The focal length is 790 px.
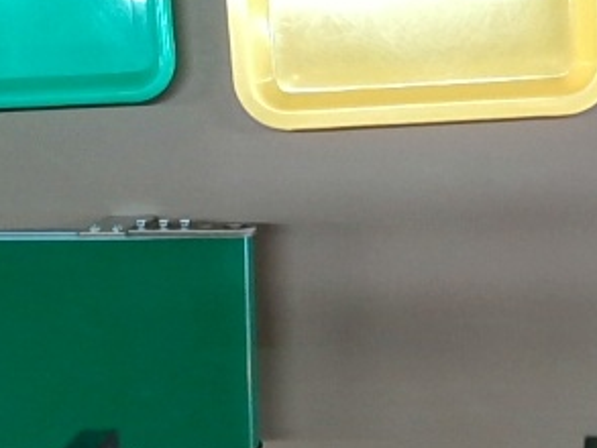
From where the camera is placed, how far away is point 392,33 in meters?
0.548

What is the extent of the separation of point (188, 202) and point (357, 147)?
13.1 centimetres

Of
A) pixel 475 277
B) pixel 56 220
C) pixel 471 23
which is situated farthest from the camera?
pixel 56 220

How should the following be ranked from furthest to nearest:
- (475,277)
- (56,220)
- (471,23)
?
(56,220), (475,277), (471,23)

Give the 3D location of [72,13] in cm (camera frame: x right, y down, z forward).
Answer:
(-15.9, -15.1, 57.8)

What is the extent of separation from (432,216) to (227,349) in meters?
0.171

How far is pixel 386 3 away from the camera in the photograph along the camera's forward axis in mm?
545

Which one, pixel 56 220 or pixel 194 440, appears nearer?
pixel 194 440

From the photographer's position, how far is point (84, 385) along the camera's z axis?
1.834 ft

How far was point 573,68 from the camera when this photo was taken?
0.532 meters

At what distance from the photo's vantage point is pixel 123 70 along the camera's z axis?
580mm

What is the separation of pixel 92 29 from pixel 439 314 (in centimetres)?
32.4

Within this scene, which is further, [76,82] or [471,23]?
[76,82]

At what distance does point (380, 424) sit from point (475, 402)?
7.4cm

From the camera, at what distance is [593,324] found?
56.7cm

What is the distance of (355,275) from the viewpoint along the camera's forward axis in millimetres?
586

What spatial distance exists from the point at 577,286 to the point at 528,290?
1.42 inches

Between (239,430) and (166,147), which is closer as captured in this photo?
(239,430)

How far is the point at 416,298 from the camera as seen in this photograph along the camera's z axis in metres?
0.582

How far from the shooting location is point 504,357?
582mm

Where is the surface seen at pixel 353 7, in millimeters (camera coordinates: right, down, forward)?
(39, -153, 548)

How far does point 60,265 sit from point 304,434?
220mm

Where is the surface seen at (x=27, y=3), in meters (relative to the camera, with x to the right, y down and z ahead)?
(-0.191, -0.158, 0.582)
